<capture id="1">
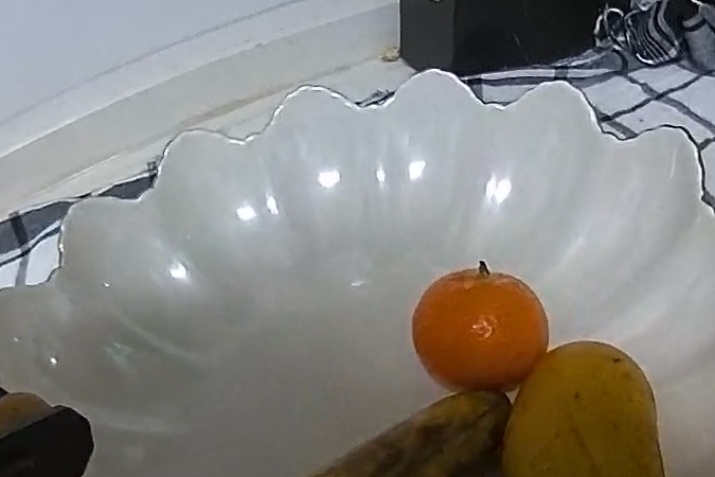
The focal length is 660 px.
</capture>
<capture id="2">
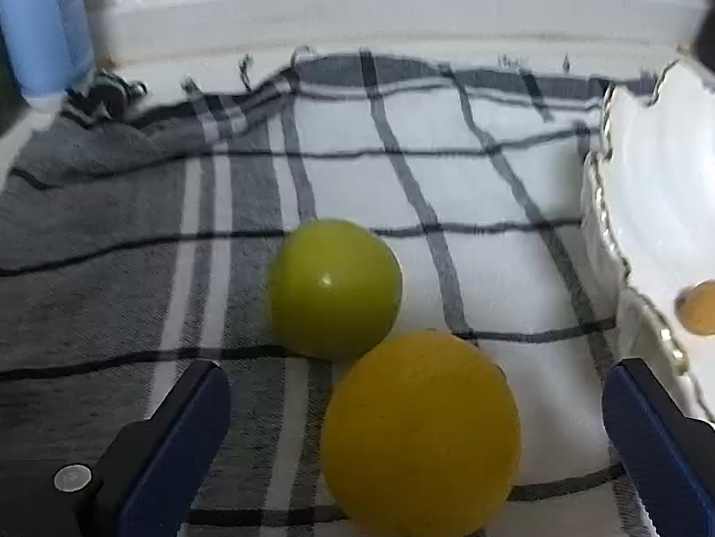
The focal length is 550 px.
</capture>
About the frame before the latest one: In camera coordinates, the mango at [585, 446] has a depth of 0.170 m.
